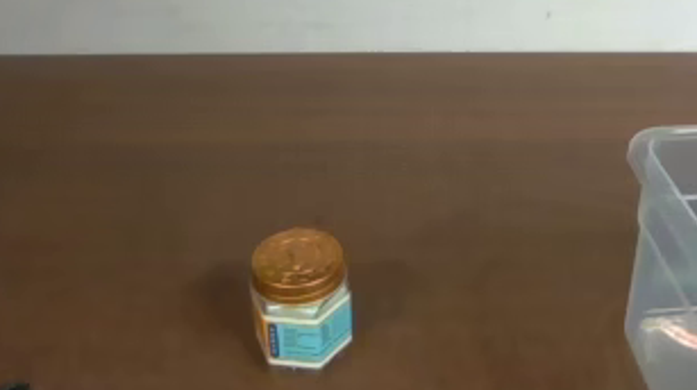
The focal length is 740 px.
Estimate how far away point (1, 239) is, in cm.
40.3
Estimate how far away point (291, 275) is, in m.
0.303
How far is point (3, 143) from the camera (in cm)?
49.1
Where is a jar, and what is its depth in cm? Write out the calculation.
Position in the image: (298, 261)
Opposite edges: (301, 230), (301, 368)
Span in pixels = 368 - 230 = 138 px
Real span ≈ 6.0 cm
Distance = focal length · real span / span in pixels = 740 · 6.0 / 138 = 32.2 cm
